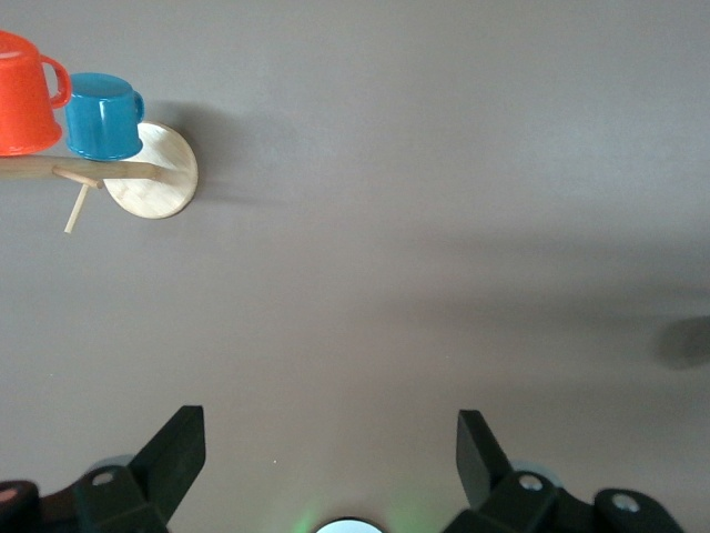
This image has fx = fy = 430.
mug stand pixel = (155,170)
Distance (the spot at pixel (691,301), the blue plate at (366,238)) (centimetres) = Can't see any blue plate
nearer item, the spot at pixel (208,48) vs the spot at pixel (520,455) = spot at pixel (208,48)
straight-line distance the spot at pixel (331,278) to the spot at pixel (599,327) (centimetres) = 40.8
